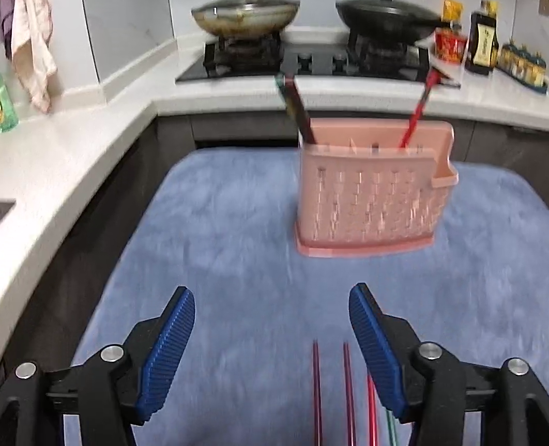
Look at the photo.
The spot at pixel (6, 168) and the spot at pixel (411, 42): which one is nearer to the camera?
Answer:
spot at pixel (6, 168)
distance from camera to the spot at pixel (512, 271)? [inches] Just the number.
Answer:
13.4
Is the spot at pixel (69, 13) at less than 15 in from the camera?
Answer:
No.
